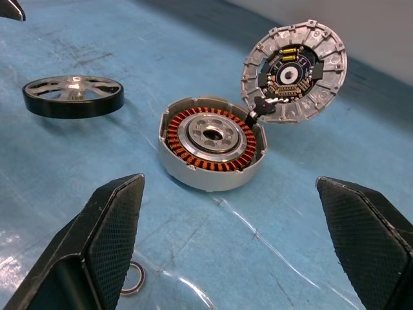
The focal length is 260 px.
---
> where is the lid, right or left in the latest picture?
right
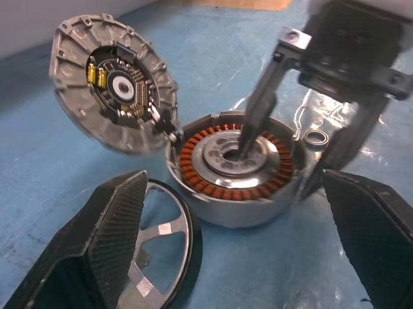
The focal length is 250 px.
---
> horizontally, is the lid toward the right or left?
left
